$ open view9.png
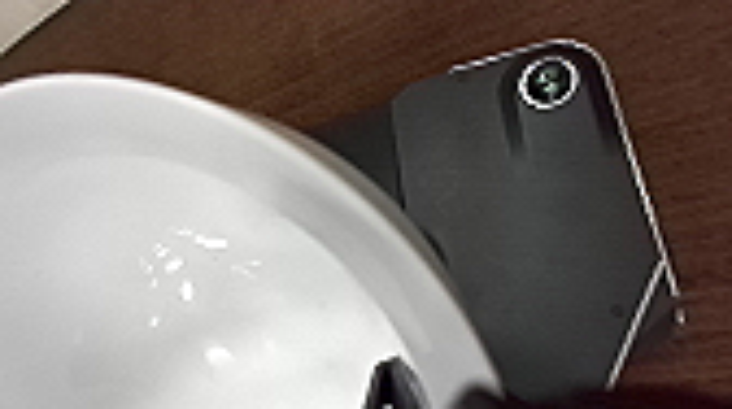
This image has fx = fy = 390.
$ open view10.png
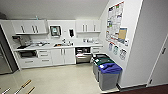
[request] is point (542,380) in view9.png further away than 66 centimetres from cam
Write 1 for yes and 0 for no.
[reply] 0
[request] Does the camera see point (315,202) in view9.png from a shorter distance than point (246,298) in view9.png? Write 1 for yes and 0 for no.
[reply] 1
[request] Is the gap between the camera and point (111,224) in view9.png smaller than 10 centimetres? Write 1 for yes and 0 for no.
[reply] 0
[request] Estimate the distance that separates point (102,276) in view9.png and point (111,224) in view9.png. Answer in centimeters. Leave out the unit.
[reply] 2.2
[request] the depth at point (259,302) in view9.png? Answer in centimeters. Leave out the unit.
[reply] 15.6
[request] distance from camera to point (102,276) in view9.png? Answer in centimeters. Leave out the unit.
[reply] 15.5
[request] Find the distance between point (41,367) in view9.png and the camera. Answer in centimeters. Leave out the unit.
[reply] 15.0
